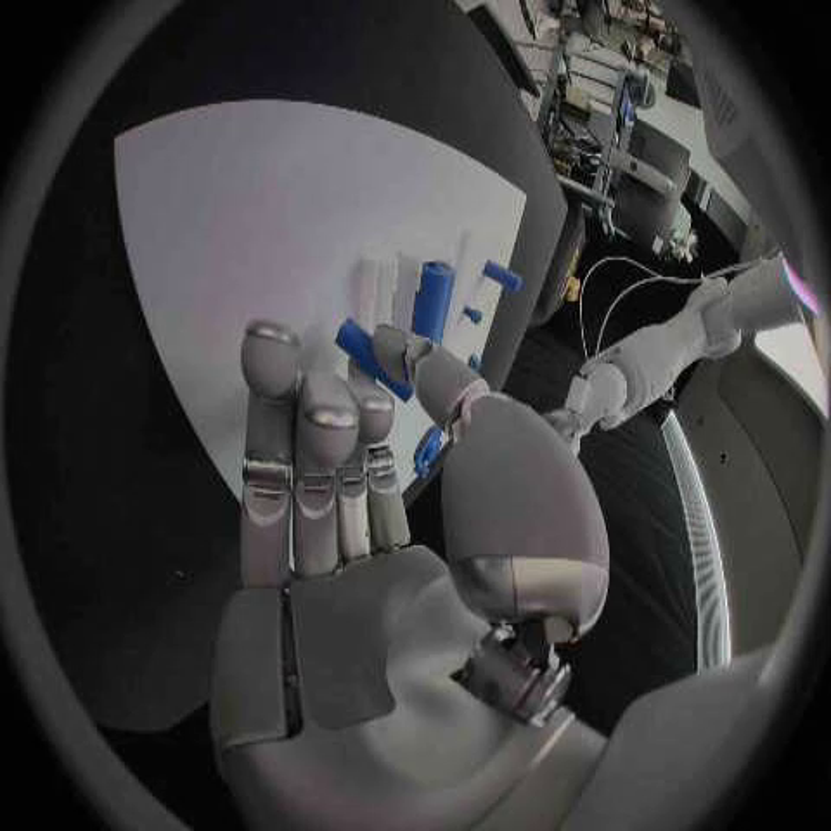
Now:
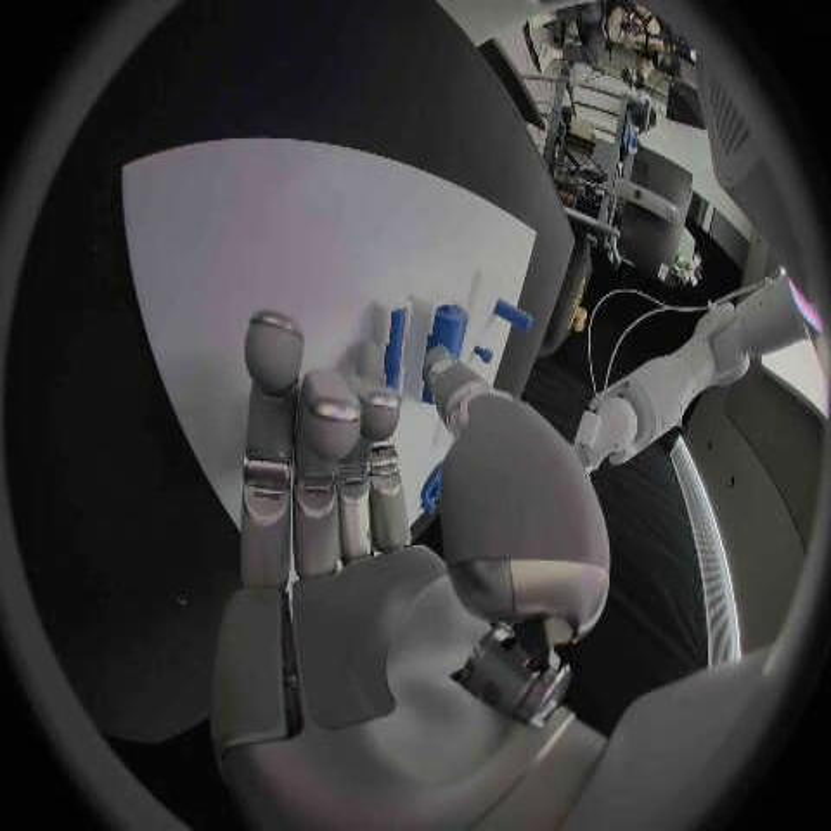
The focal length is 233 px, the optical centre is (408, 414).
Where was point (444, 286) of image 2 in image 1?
[431, 243]
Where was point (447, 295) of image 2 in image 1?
[434, 252]
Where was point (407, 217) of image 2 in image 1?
[395, 176]
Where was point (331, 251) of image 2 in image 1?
[319, 210]
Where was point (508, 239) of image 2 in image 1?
[498, 202]
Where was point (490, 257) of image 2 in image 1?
[480, 218]
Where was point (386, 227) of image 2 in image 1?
[374, 186]
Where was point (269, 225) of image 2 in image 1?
[258, 186]
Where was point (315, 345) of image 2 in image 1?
[305, 303]
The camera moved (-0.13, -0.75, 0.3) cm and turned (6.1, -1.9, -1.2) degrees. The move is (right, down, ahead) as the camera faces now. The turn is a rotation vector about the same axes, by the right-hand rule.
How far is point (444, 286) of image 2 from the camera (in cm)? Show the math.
Same point in image 1: (431, 243)
Lens distortion: too large to triangulate
Estimated depth ≈ 17.6 cm
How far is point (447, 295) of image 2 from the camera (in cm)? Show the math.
Same point in image 1: (434, 252)
Lens distortion: too large to triangulate
Estimated depth ≈ 18.3 cm
